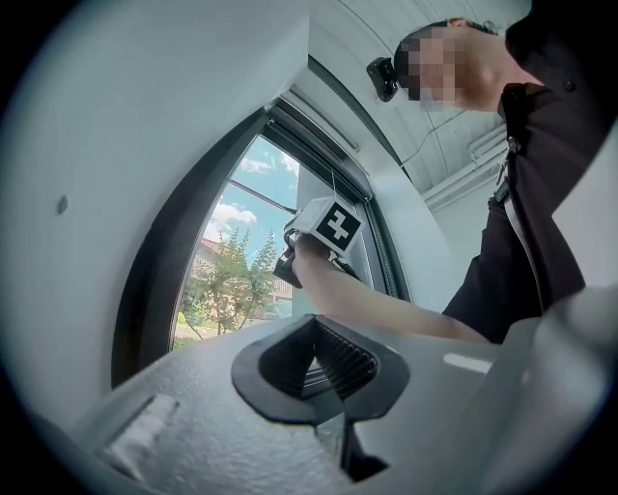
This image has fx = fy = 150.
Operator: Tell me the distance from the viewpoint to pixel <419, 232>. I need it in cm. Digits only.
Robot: 59.4
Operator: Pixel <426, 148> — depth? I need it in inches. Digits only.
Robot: 53.5
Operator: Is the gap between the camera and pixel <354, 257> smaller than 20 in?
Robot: No
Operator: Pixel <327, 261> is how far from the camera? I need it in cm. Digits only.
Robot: 22.7
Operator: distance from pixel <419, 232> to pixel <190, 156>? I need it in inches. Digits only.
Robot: 31.8
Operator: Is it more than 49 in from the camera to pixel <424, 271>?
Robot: No
